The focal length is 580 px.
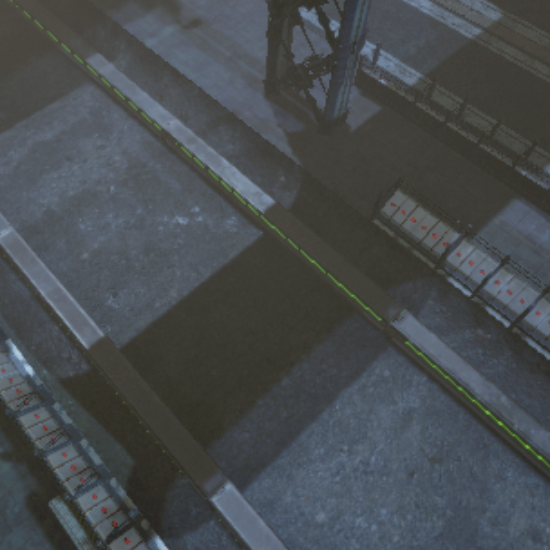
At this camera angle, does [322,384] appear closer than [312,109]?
Yes

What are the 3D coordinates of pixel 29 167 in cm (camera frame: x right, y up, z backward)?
(-858, 377, -1912)

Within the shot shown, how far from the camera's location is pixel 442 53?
70.1 ft

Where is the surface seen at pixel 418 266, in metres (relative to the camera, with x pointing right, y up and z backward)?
(4.01, 0.29, -17.21)

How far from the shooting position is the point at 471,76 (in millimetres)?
20821

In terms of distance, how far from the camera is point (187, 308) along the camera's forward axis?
1701cm

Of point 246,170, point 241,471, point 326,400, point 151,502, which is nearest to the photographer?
point 151,502

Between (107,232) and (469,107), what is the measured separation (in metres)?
12.8

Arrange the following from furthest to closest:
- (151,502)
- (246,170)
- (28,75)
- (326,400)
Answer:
(28,75) → (246,170) → (326,400) → (151,502)

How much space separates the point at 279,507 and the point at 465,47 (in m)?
17.0

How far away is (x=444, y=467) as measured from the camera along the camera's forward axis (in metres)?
15.5

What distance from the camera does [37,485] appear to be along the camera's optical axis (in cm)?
1335

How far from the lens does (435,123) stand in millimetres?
18964

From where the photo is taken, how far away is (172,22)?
21500mm

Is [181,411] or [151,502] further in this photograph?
[181,411]

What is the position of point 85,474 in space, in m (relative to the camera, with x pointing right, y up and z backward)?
(-4.40, -4.58, -13.17)

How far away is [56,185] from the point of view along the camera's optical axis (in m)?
18.8

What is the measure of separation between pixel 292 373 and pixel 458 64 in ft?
42.0

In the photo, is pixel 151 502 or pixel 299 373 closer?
pixel 151 502

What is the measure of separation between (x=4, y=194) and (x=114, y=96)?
18.0 feet

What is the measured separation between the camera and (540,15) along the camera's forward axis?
2263 cm

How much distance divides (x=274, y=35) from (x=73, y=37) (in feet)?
29.0

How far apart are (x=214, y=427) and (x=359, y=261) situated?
657cm
